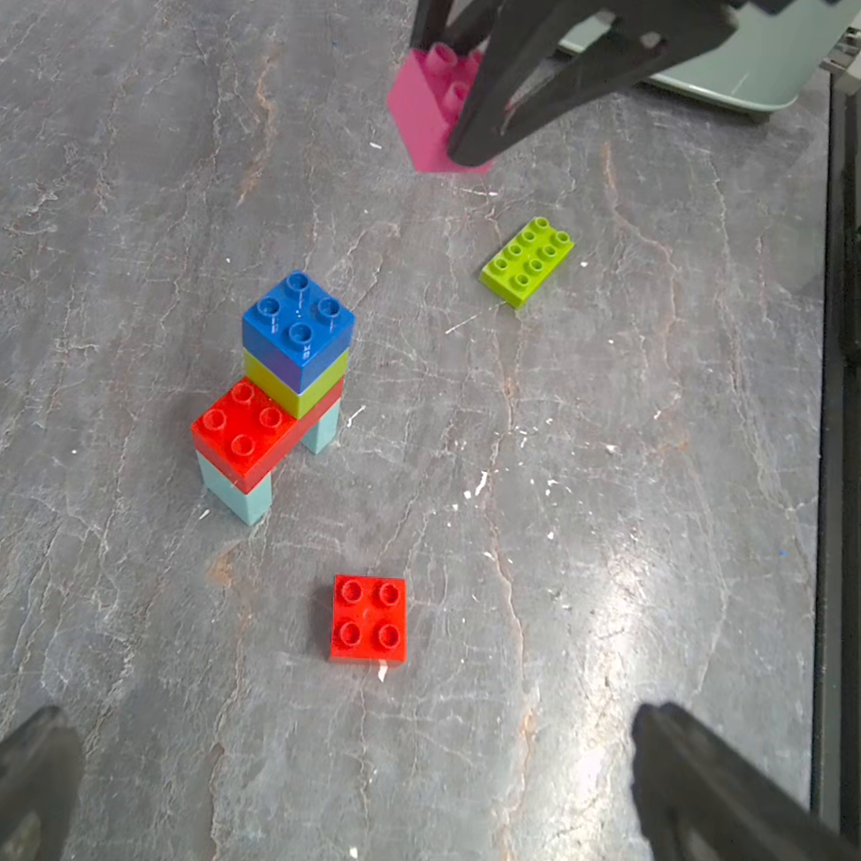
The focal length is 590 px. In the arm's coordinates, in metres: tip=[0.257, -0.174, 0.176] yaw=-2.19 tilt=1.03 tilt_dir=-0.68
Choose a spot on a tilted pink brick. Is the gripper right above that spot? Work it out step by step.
Tilted pink brick: pixel (420, 115)
Spot straight below the gripper: (310, 761)
Gap right in the picture ≈ 0.024 m
Gap up in the picture ≈ 0.168 m
Picture right, in the arm's axes = (cos(yaw), sin(yaw)) = (cos(-2.19), sin(-2.19)) = (-0.580, -0.814)
Picture up, in the arm's axes = (-sin(yaw), cos(yaw)) = (0.814, -0.580)
Move = gap right · picture right + gap up · picture up = 0.024 · (-0.580, -0.814) + 0.168 · (0.814, -0.580) = (0.123, -0.117) m
Target = tip + move = (0.257, -0.174) + (0.123, -0.117) = (0.380, -0.291) m
Distance to move = √(0.123² + (-0.117)²) = 0.170 m
Lined up (within 0.02 m)? 0.170 ≥ 0.02, so no
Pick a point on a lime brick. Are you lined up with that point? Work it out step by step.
Lime brick: pixel (526, 262)
Spot straight below the gripper: (310, 761)
Gap right in the picture ≈ 0.124 m
Gap up in the picture ≈ 0.250 m
Picture right, in the arm's axes = (cos(yaw), sin(yaw)) = (cos(-2.19), sin(-2.19)) = (-0.580, -0.814)
Picture up, in the arm's axes = (-sin(yaw), cos(yaw)) = (0.814, -0.580)
Move = gap right · picture right + gap up · picture up = 0.124 · (-0.580, -0.814) + 0.250 · (0.814, -0.580) = (0.132, -0.246) m
Target = tip + move = (0.257, -0.174) + (0.132, -0.246) = (0.389, -0.420) m
Distance to move = √(0.132² + (-0.246)²) = 0.279 m
Lined up (within 0.02 m)? 0.279 ≥ 0.02, so no
